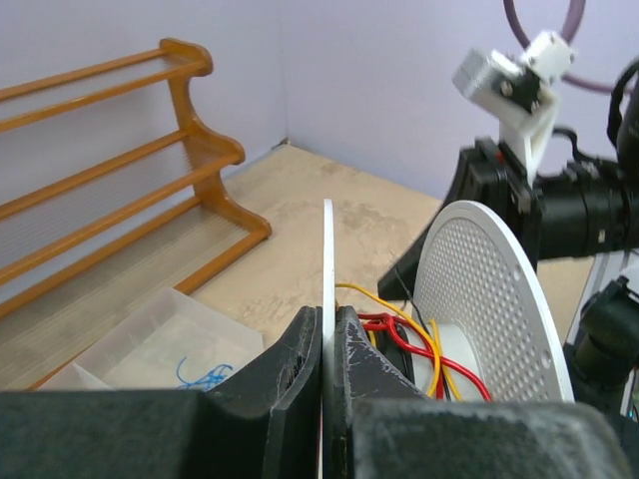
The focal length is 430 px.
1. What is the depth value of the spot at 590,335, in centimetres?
47.6 cm.
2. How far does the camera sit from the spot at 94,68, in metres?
0.611 m.
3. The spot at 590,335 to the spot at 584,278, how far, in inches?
9.5 in.
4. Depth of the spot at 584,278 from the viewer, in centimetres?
67.7 cm.
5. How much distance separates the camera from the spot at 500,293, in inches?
5.9 in.
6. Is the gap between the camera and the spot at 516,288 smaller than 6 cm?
No.
